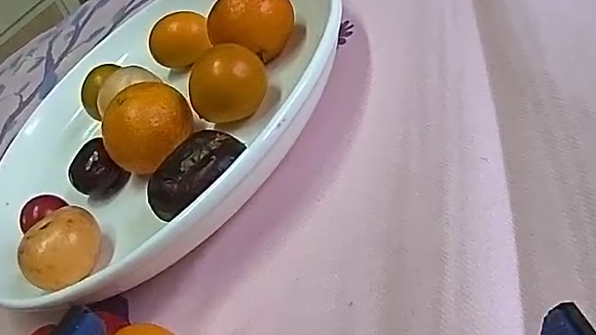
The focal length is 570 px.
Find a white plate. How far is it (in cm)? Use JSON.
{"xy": [175, 239], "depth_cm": 20.2}
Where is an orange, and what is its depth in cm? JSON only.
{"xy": [253, 13], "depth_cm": 27.9}
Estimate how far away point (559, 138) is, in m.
0.178
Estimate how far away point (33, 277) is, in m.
0.234
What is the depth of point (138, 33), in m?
0.393
